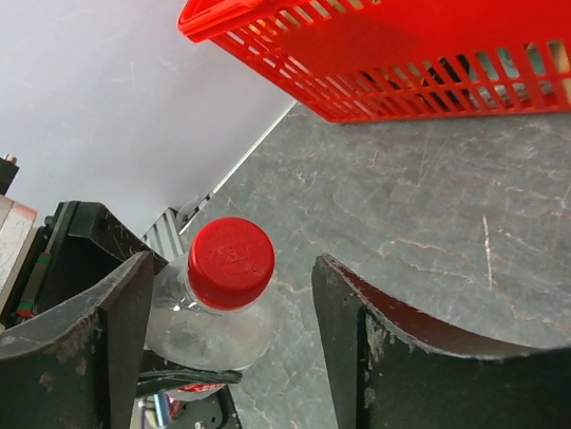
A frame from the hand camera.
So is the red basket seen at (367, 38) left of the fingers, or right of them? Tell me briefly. Relative to my fingers, the red basket seen at (367, 38) is on my right.
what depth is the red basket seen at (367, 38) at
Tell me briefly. From the lens, the red basket seen at (367, 38) is about 34.6cm away.
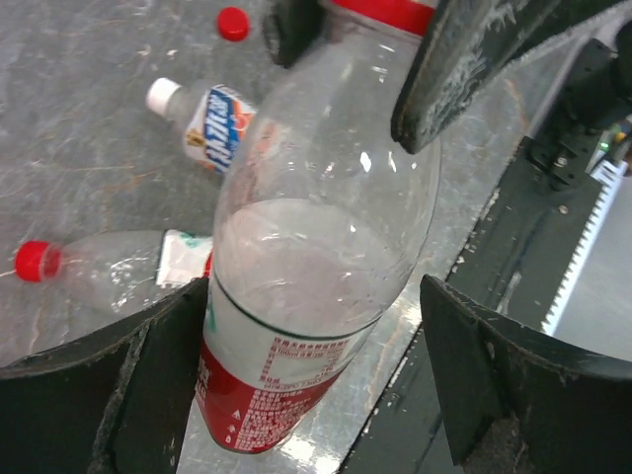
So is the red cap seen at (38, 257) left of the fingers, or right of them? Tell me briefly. Relative to my fingers, the red cap seen at (38, 257) is on my left.
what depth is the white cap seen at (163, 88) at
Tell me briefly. From the lens, the white cap seen at (163, 88) is about 32.0cm away.
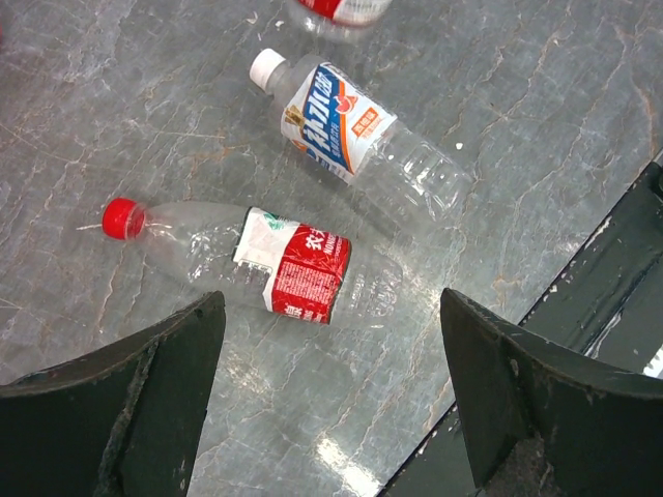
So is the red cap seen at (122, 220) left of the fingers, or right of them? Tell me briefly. Relative to my fingers, the red cap seen at (122, 220) is on my left.
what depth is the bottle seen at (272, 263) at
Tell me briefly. From the lens, the bottle seen at (272, 263) is about 29.5cm away.
